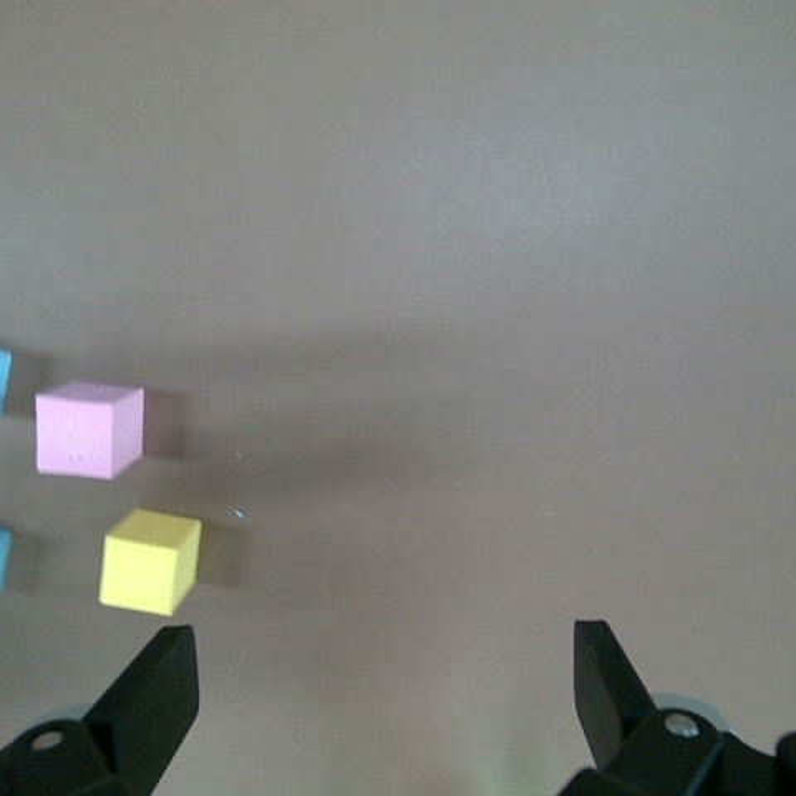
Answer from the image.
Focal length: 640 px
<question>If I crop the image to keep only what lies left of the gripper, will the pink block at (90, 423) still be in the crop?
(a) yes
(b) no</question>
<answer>a</answer>
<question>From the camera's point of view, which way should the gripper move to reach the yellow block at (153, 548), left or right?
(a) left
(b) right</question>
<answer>a</answer>
